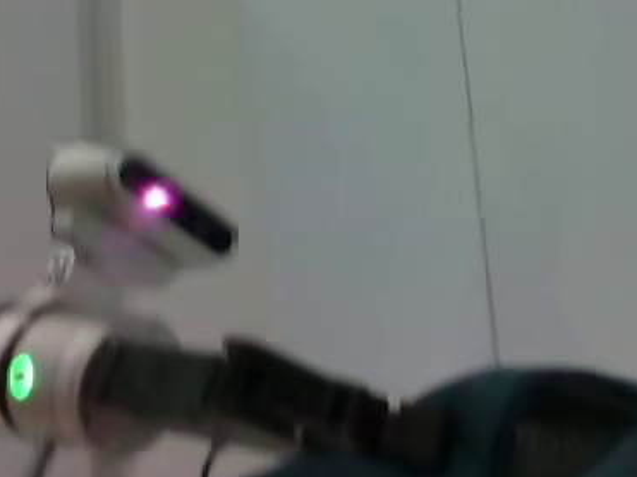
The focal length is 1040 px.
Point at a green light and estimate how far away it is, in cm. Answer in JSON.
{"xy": [19, 376], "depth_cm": 40.0}
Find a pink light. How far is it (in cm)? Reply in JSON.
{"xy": [157, 198], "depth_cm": 45.3}
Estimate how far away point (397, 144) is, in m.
0.866
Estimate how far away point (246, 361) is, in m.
0.359
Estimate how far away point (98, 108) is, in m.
1.468
